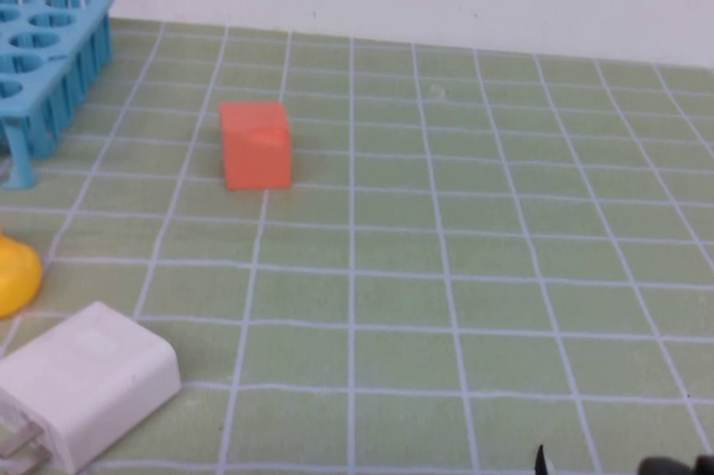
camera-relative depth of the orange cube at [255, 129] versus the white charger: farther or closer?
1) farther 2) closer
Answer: 1)
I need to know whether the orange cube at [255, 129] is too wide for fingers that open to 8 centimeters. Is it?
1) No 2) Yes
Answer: 1)
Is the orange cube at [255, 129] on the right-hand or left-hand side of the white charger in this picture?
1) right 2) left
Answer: 1)
